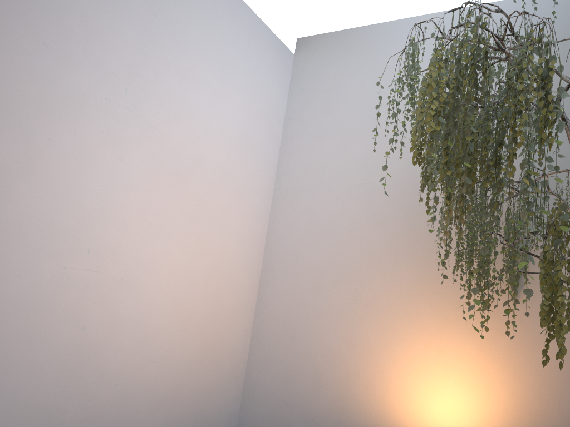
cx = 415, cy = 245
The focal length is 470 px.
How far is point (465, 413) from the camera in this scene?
9.28 feet

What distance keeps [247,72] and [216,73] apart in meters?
0.33

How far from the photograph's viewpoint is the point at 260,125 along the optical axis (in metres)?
3.54

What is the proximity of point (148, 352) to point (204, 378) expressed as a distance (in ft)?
1.60

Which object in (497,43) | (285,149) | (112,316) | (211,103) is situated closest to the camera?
(497,43)

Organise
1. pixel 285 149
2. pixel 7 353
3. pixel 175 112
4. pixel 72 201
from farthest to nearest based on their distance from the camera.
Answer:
pixel 285 149, pixel 175 112, pixel 72 201, pixel 7 353

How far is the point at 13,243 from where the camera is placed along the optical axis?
2.00m

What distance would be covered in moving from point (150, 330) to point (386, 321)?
4.57 feet

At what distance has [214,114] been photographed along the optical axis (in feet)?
10.2

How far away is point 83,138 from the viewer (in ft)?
7.48

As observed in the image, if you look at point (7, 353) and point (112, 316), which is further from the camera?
point (112, 316)

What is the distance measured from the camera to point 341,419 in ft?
10.1

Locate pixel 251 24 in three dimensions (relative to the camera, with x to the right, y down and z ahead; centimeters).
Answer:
(-125, -162, 343)

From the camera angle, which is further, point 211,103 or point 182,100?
point 211,103

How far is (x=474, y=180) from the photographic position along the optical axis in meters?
1.68

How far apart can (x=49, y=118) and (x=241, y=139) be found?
51.0 inches

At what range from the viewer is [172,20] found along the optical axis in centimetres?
278

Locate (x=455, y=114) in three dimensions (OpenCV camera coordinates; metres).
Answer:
(0.13, -0.46, 1.65)

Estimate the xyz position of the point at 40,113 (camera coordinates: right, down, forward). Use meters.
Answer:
(-1.70, -0.59, 2.10)

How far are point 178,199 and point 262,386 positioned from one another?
1.42m

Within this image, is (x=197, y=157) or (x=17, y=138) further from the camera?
(x=197, y=157)

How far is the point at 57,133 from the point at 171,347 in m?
1.30

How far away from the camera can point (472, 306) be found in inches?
66.2
